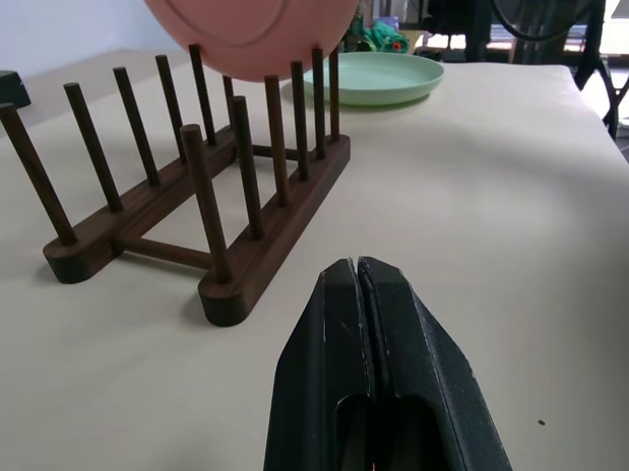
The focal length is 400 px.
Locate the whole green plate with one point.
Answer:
(378, 80)

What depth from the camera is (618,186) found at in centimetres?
30.2

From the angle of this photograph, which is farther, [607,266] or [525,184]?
[525,184]

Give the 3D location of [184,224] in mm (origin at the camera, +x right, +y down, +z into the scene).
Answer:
(-88, -7, 275)

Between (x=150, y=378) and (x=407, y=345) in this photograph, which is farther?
(x=150, y=378)

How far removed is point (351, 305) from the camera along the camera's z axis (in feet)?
0.249

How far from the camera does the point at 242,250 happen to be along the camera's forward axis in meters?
0.217

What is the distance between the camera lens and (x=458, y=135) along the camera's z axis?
39.0cm

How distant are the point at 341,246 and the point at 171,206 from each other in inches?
5.03

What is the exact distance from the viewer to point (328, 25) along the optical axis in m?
0.259

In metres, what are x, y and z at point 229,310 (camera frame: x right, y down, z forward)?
(-0.040, 0.036, 0.192)

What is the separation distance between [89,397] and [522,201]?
0.287 m

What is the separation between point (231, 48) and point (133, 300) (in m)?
0.196

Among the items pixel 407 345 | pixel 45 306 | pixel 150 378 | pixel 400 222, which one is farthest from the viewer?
pixel 400 222

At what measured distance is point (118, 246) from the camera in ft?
0.797

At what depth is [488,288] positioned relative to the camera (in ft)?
0.697

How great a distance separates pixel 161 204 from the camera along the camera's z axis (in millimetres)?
277

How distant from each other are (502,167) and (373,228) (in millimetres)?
144
